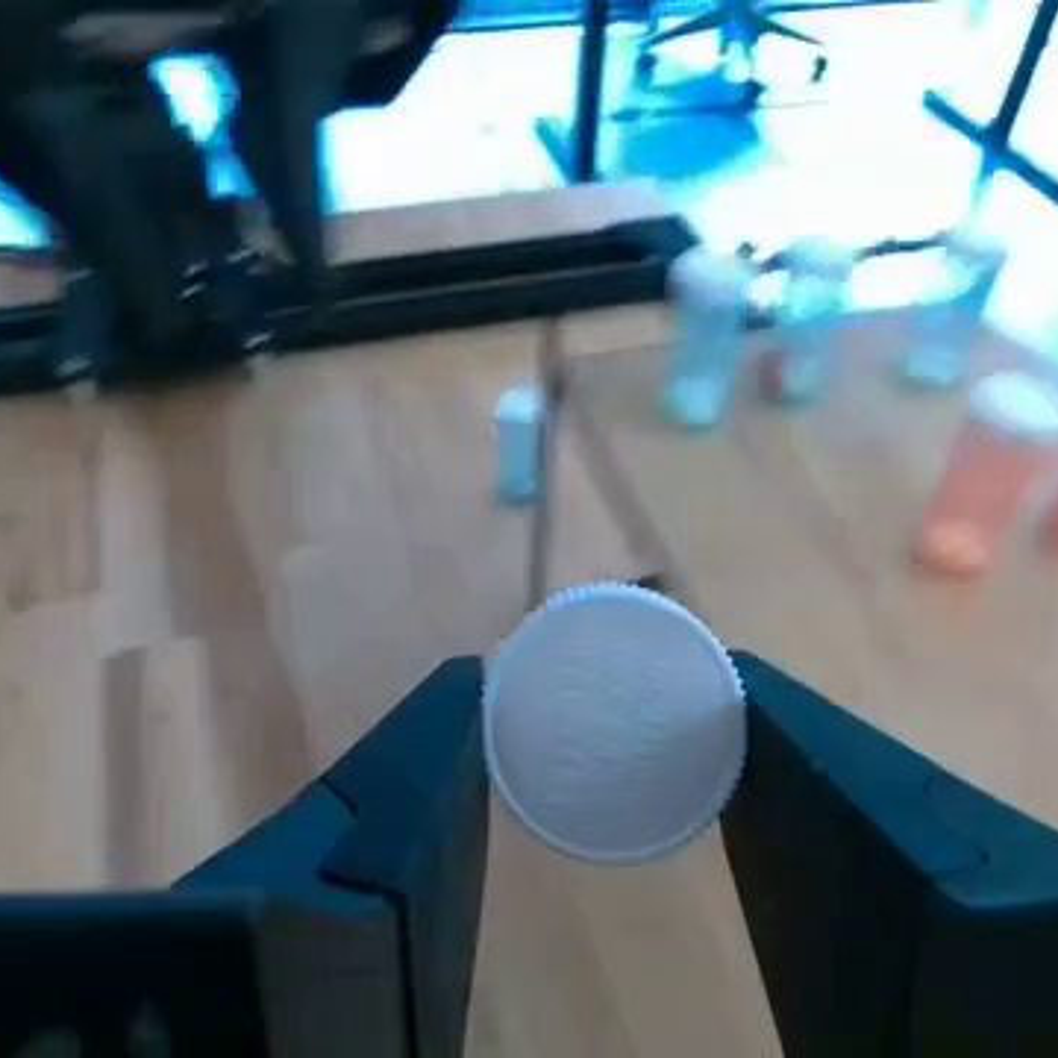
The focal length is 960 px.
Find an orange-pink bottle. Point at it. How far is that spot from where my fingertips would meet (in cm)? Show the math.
Where the fingertips would meet: at (610, 692), depth: about 10.9 cm
Orange-pink bottle: at (1018, 421), depth: about 25.6 cm
Ahead = object depth - fingertip depth = 25.6 - 10.9 = 14.7 cm
Right of the fingertips: about 12.4 cm
Down from the fingertips: about -4.8 cm
Distance = sqrt(ahead^2 + right^2 + down^2) = sqrt(14.7^2 + 12.4^2 + (-4.8)^2) = 19.8 cm
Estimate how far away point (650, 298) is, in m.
0.687
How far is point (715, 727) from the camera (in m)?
0.092
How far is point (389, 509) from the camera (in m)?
0.523
